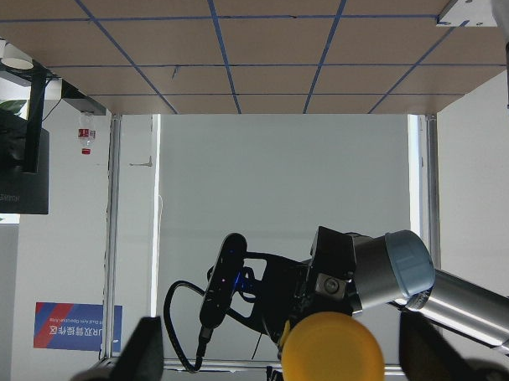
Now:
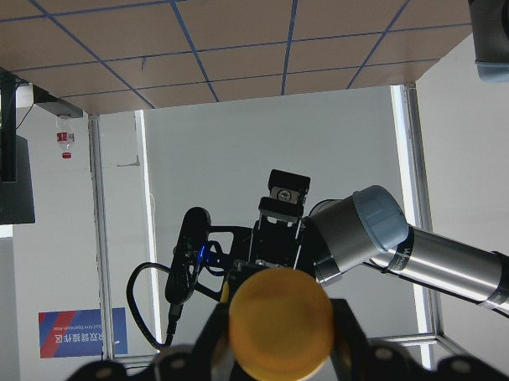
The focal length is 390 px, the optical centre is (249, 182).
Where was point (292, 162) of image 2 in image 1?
[303, 179]
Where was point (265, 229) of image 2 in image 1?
moved
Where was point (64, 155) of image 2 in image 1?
[83, 151]
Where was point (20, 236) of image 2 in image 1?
[27, 225]
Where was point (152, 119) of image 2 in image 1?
[168, 123]
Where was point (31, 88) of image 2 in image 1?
[60, 83]
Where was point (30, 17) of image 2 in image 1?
[76, 19]
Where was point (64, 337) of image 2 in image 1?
[59, 329]
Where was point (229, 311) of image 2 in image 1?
moved
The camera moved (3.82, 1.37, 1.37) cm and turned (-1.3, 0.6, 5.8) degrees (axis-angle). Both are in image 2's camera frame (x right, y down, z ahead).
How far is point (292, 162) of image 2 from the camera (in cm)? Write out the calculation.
Match in image 1: (303, 179)
Lens distortion: small
Without the rotation = (303, 179) rotated by (1.3, -0.6, -5.8) degrees = (298, 165)
Disparity in x = 298 − 292 = 6 px, too small to triangulate
Estimated depth ≈ 252.9 cm
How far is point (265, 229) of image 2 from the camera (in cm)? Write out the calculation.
Match in image 1: it moved, so can't triangulate
Estimated depth ≈ 28.2 cm
